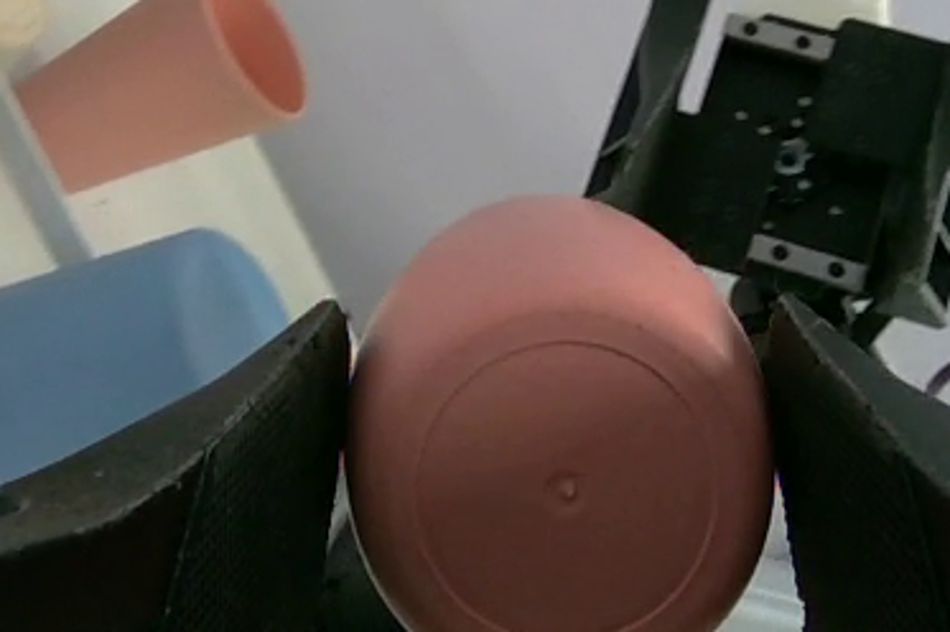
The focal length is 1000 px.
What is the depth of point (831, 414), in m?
0.11
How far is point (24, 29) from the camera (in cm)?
27.2
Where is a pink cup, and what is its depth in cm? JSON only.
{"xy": [197, 70], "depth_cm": 44.7}
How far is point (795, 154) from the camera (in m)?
0.35
